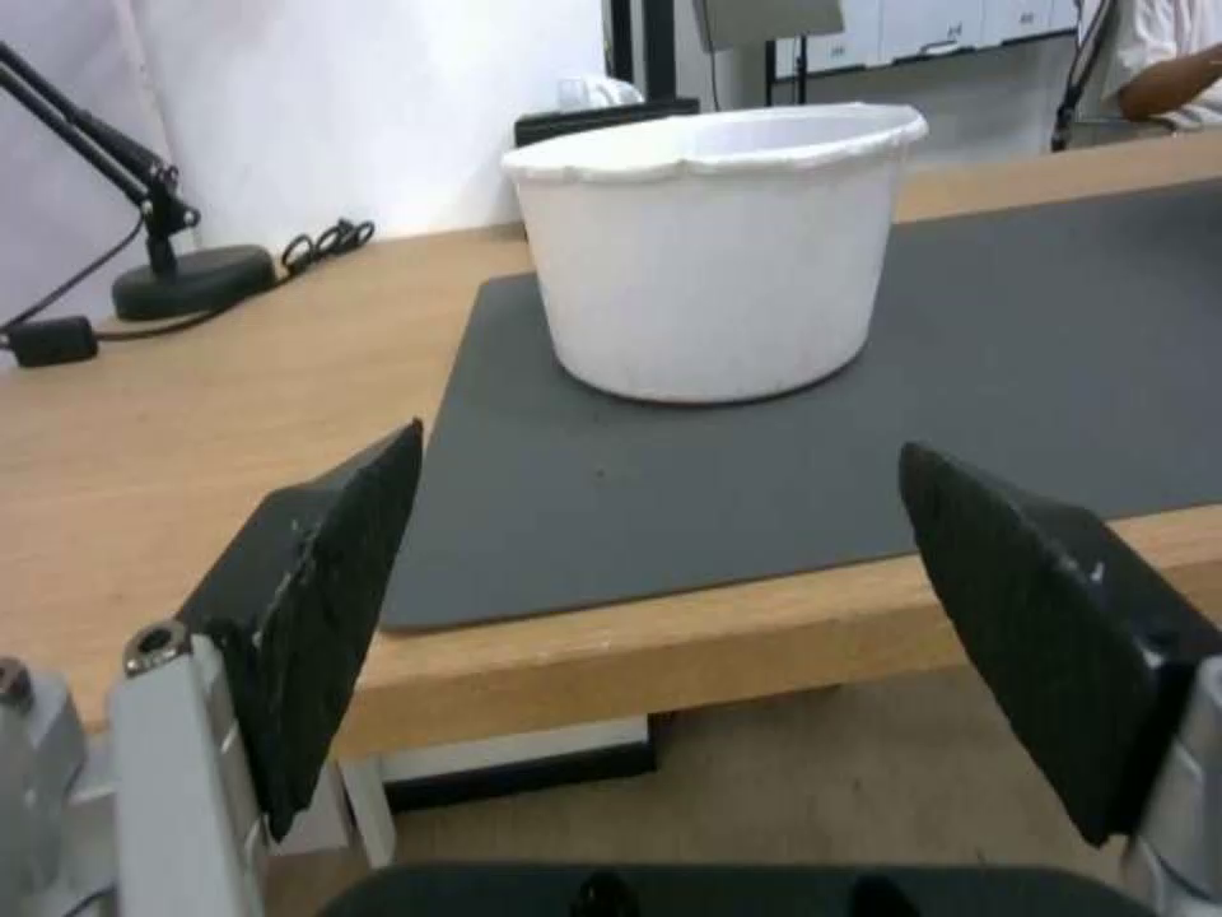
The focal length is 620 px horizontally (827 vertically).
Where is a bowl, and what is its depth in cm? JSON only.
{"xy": [713, 256], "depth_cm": 28.9}
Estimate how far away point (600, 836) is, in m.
1.08
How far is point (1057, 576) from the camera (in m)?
0.08
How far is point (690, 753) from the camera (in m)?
1.18
